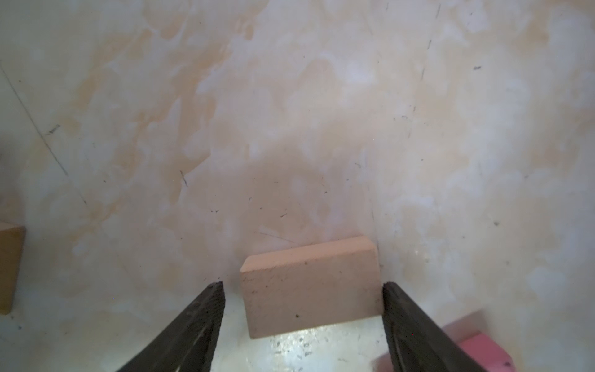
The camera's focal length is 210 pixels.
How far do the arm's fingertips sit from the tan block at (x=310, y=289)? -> 1.7 cm
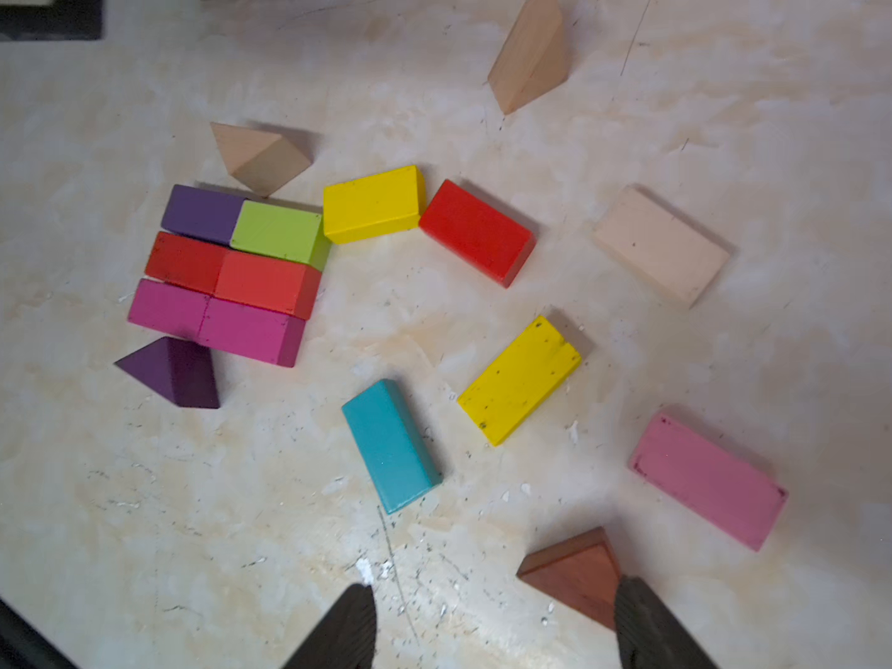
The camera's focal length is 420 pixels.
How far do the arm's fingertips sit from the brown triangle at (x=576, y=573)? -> 10.0 cm
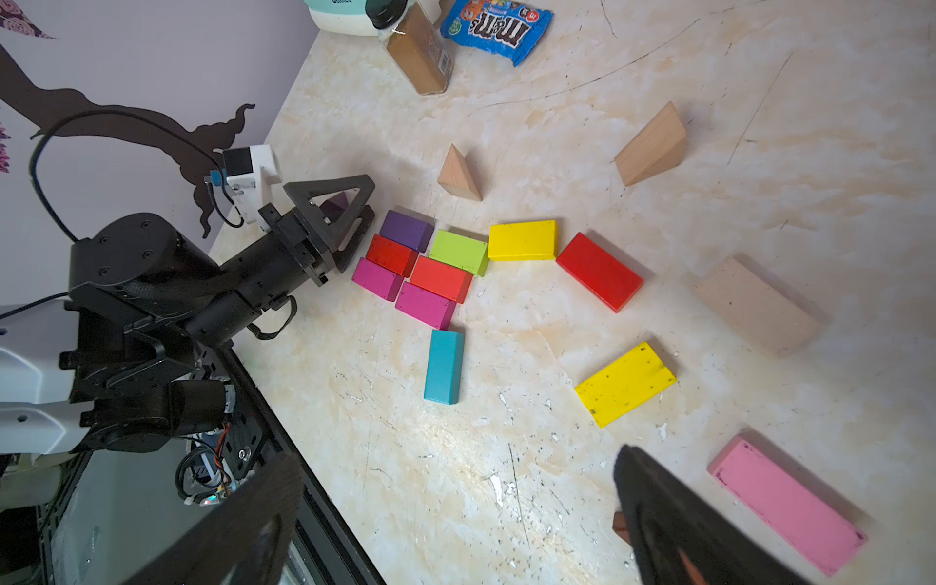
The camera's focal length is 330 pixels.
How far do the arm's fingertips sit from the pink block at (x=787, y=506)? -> 21.9 cm
